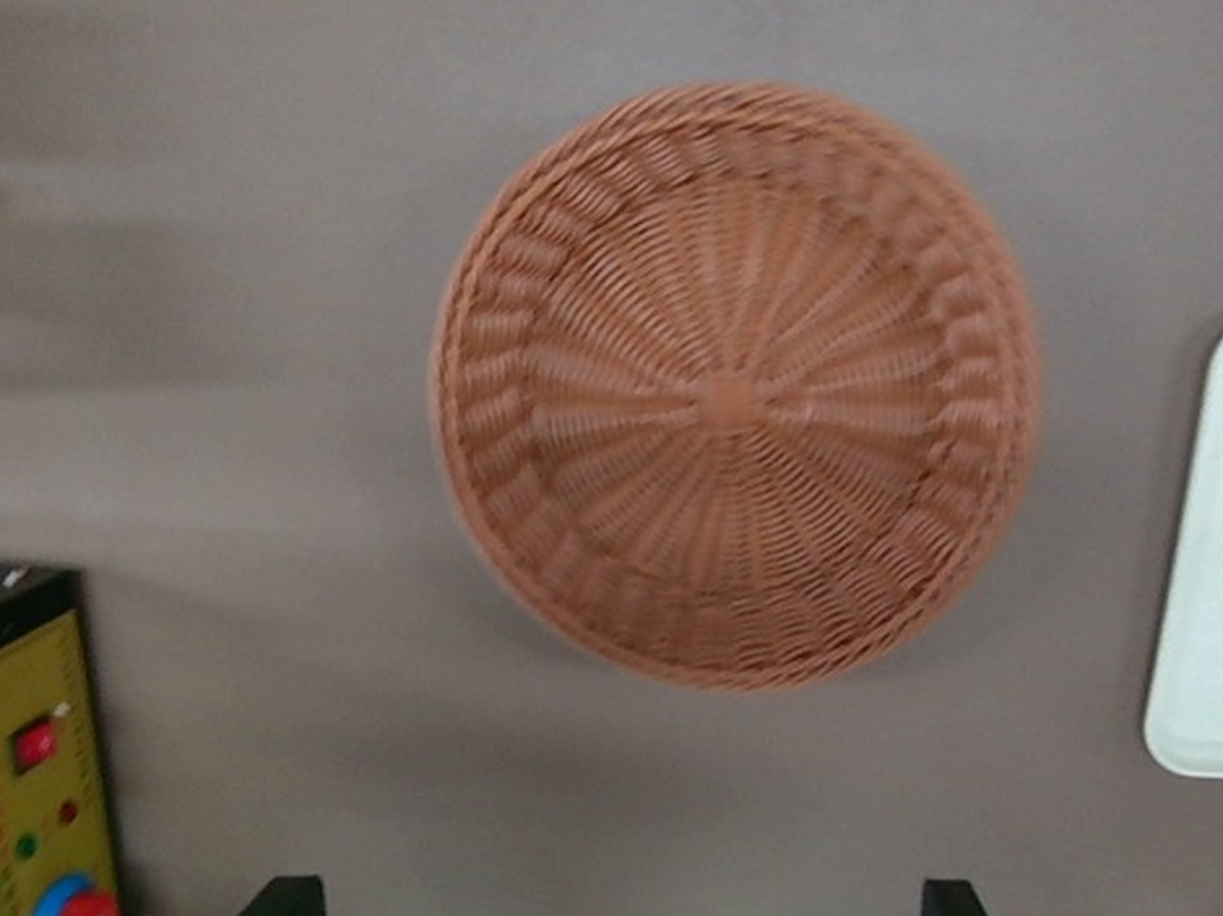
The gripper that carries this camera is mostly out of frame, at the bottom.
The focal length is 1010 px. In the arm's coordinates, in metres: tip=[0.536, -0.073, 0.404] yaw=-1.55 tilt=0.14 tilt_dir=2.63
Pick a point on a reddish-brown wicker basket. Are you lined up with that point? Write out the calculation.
Reddish-brown wicker basket: at (737, 373)
Going straight down, the gripper lands at: (731, 462)
Error right in the picture ~ 0.004 m
Error up in the picture ~ 0.047 m
Picture right, in the arm's axes = (cos(yaw), sin(yaw)) = (cos(-1.55), sin(-1.55)) = (0.021, -1.000)
Picture up, in the arm's axes = (-sin(yaw), cos(yaw)) = (1.000, 0.021)
Move = error right * picture right + error up * picture up = 0.004 * (0.021, -1.000) + 0.047 * (1.000, 0.021) = (0.047, -0.003) m
New position = tip + move = (0.536, -0.073) + (0.047, -0.003) = (0.583, -0.076) m
Distance to move = sqrt(0.047**2 + (-0.003)**2) = 0.047 m
Lined up (within 0.02 m)? 0.047 >= 0.02, so no
